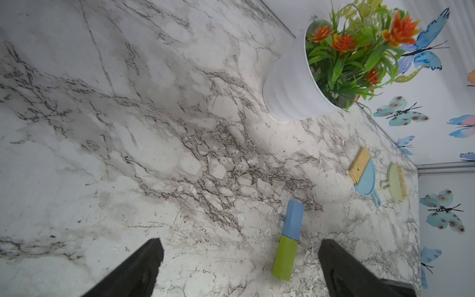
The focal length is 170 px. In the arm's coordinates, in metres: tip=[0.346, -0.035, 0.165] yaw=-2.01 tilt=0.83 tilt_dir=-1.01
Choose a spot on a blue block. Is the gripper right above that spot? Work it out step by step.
Blue block: at (294, 221)
Spot straight below the gripper: (182, 213)
Offset right in the image ≈ 0.191 m
Offset up in the image ≈ -0.024 m
Image right, in the arm's axes = (cos(yaw), sin(yaw)) = (cos(-2.01), sin(-2.01)) = (-0.425, -0.905)
Image up, in the arm's axes = (-sin(yaw), cos(yaw)) = (0.905, -0.425)
Move = offset right × image right + offset up × image up = 0.191 × (-0.425, -0.905) + (-0.024) × (0.905, -0.425) = (-0.103, -0.163) m
New position = tip + move = (0.346, -0.035) + (-0.103, -0.163) = (0.243, -0.198) m
Distance to move = √((-0.103)² + (-0.163)²) = 0.193 m
Lined up (within 0.02 m)? 0.193 ≥ 0.02, so no
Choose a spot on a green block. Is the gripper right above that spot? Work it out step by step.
Green block: at (284, 258)
Spot straight below the gripper: (182, 213)
Offset right in the image ≈ 0.166 m
Offset up in the image ≈ -0.077 m
Image right, in the arm's axes = (cos(yaw), sin(yaw)) = (cos(-2.01), sin(-2.01)) = (-0.425, -0.905)
Image up, in the arm's axes = (-sin(yaw), cos(yaw)) = (0.905, -0.425)
Move = offset right × image right + offset up × image up = 0.166 × (-0.425, -0.905) + (-0.077) × (0.905, -0.425) = (-0.140, -0.118) m
New position = tip + move = (0.346, -0.035) + (-0.140, -0.118) = (0.206, -0.153) m
Distance to move = √((-0.140)² + (-0.118)²) = 0.183 m
Lined up (within 0.02 m)? 0.183 ≥ 0.02, so no
